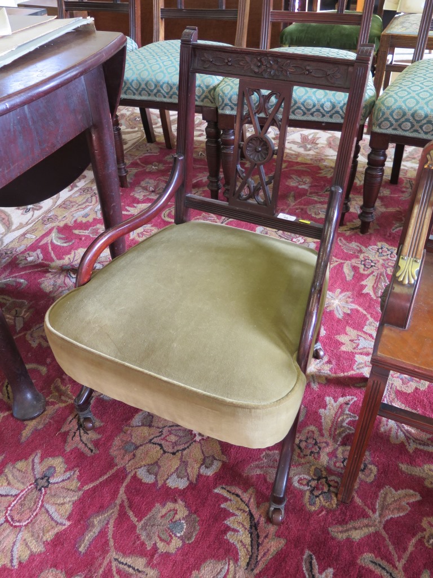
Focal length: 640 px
Now determine: the green velvet seat cushion at (195, 330) or the dark wooden leg at (103, 157), which is farther from the camera? Use a full sentence.
From the camera's viewpoint, the farther of the green velvet seat cushion at (195, 330) and the dark wooden leg at (103, 157) is the dark wooden leg.
Can you tell how far the point at (203, 233) is from the camera? Use a full sentence.
The z-distance from the camera to the point at (203, 233) is 1.40 m.
What's the depth to the mahogany chair frame at (259, 158)? Use a full sentence.
The photo places the mahogany chair frame at (259, 158) at a depth of 1.33 m.
What is the distance between the camera and the teal patterned upholstered seat at (305, 95)? Use a full sentence.
The teal patterned upholstered seat at (305, 95) lies at roughly 1.79 m from the camera.
Estimate depth: the curved wooden armrest at (319, 277). Use a full sentence.
The photo places the curved wooden armrest at (319, 277) at a depth of 1.17 m.
